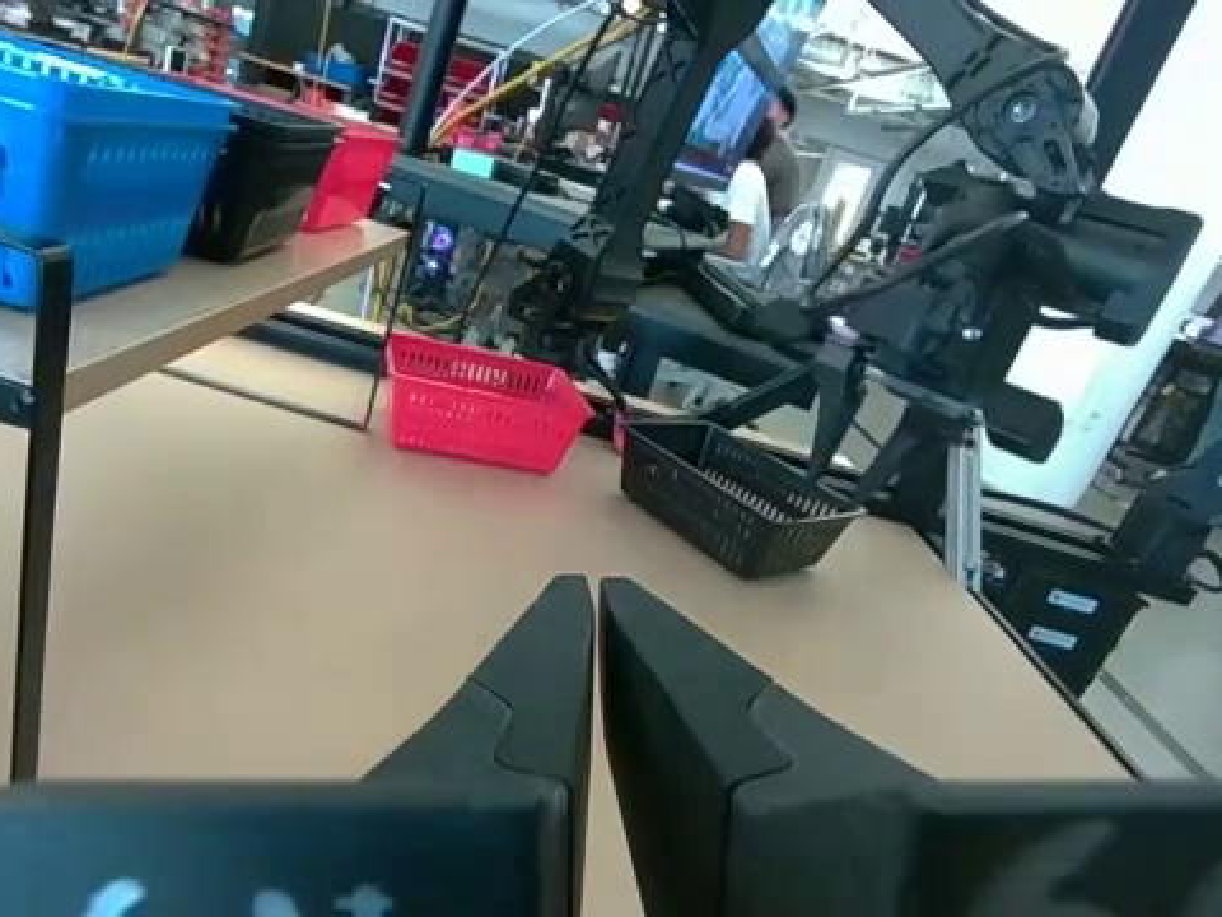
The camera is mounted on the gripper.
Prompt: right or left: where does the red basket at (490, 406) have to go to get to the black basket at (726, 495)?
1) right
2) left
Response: 1

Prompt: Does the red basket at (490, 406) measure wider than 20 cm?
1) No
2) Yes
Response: 1

